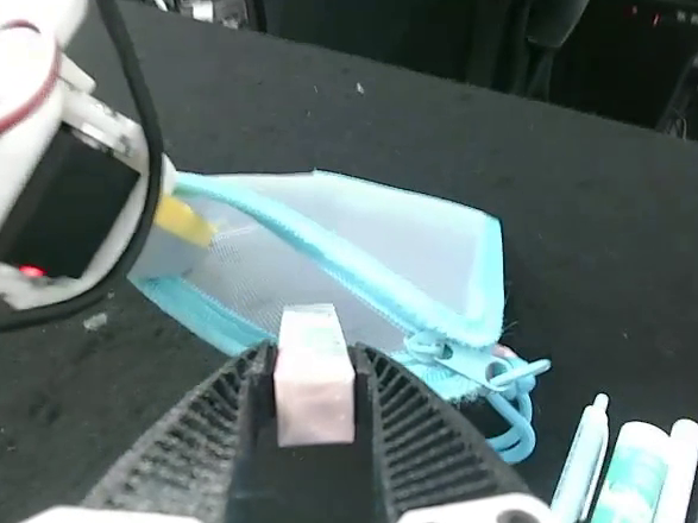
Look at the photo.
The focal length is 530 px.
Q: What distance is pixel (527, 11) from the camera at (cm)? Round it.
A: 82 cm
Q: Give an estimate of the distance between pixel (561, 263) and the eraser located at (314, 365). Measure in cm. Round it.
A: 23 cm
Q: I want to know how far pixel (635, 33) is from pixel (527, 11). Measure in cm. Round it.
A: 82 cm
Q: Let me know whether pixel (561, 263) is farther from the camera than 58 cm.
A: no
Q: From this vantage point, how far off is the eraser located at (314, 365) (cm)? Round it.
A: 12 cm
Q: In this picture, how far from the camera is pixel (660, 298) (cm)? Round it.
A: 30 cm
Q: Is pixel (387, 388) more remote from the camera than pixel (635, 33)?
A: no
